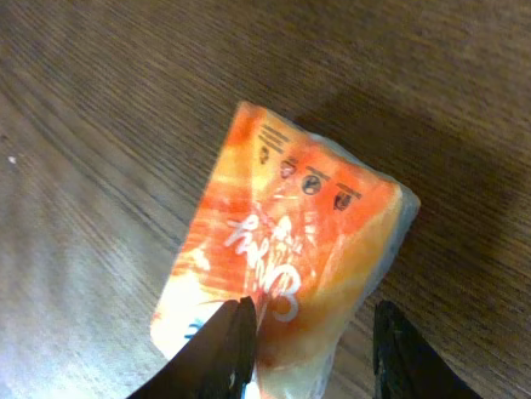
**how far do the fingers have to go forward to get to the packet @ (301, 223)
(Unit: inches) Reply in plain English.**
In the gripper's forward direction, the gap from the tips to the packet @ (301, 223) measures 0.3 inches.

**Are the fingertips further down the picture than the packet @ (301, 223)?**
Yes.

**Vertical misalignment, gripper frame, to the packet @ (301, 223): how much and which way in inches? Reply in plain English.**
For the arm to point straight at the packet @ (301, 223), its up/down shift in the gripper's own frame is 0.9 inches up.

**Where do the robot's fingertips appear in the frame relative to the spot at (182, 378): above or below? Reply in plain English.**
In the frame, the robot's fingertips are above the spot at (182, 378).

